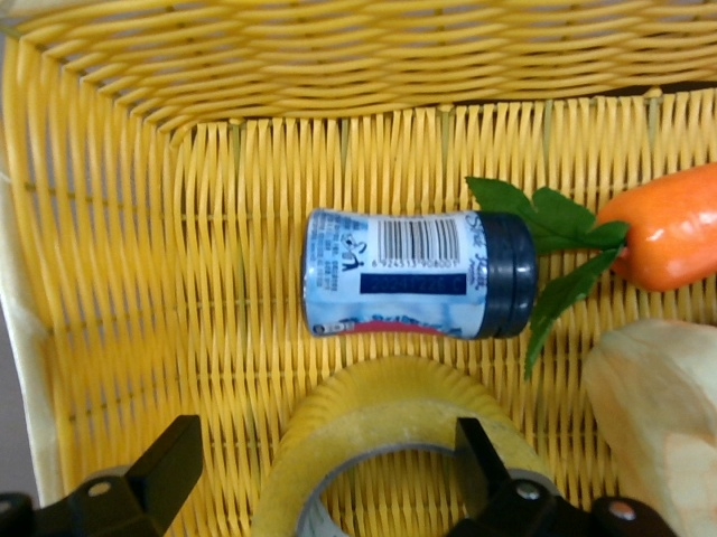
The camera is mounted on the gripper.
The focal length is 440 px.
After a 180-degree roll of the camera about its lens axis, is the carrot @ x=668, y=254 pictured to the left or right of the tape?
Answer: left
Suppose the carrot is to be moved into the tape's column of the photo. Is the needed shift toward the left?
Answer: yes
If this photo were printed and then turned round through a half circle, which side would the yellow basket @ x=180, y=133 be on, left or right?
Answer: right
